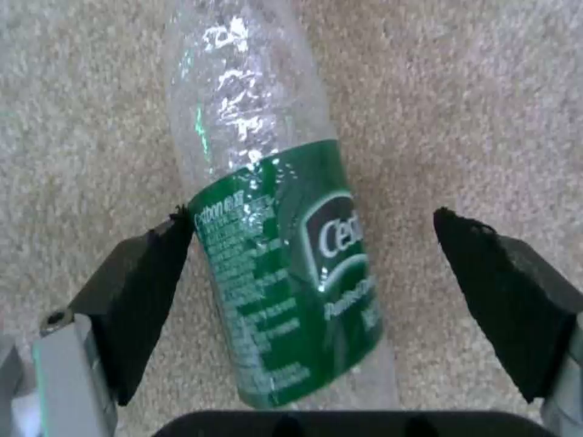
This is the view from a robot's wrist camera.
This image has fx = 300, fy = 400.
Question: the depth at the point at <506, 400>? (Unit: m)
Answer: around 0.152m

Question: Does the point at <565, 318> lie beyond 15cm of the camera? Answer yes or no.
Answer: no

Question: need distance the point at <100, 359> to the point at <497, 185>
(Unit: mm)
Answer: around 169mm

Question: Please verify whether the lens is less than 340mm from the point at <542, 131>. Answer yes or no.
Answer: yes

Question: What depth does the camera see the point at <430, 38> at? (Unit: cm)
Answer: around 13.9cm

